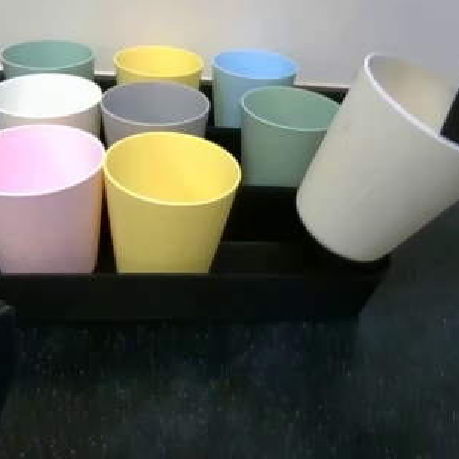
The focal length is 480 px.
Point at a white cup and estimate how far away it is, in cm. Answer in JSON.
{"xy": [395, 161], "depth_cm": 21.1}
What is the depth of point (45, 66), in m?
0.45
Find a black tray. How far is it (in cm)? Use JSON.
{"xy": [141, 288], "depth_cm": 26.9}
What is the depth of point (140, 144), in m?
0.30
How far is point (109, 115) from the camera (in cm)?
33.0
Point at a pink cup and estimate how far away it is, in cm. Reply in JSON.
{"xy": [31, 199], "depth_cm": 23.5}
